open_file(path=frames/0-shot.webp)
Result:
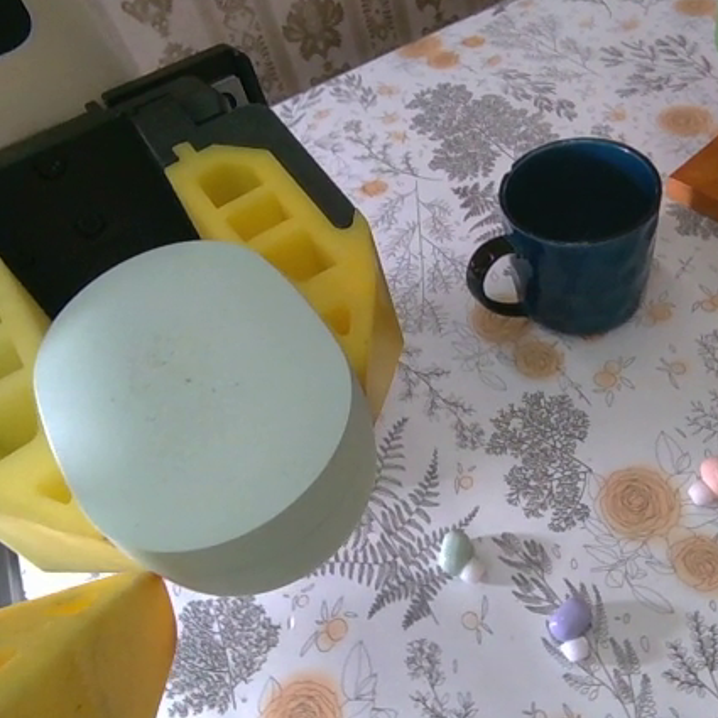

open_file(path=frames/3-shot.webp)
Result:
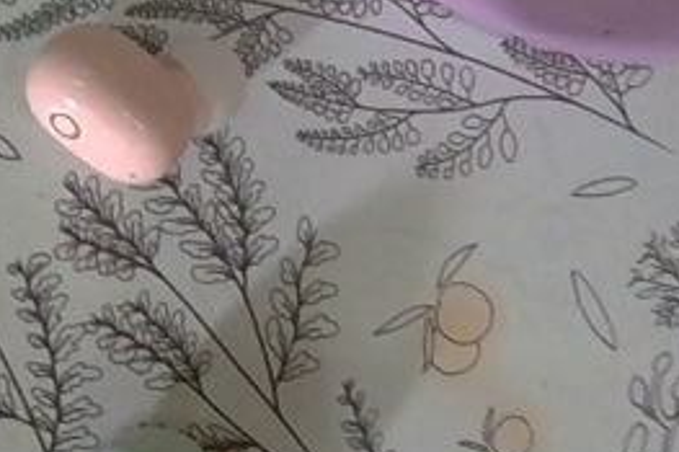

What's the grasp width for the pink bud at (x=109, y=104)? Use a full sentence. The estimated width of the pink bud at (x=109, y=104) is 16 mm.
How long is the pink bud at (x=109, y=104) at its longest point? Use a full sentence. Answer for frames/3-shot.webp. The true length of the pink bud at (x=109, y=104), not its pixel size, is 23 mm.
